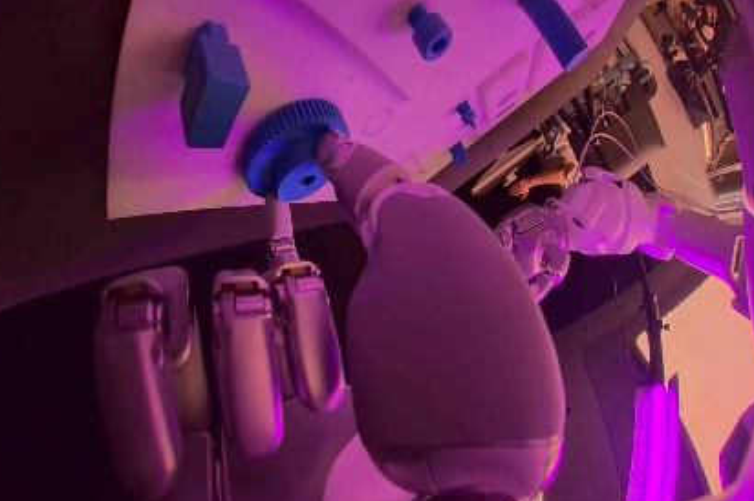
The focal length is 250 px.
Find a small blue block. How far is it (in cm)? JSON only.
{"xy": [216, 83], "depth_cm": 5.1}
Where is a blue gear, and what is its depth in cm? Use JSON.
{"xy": [279, 156], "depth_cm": 12.0}
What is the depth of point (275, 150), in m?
0.115
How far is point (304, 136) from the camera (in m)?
0.118
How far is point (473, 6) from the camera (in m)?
0.084
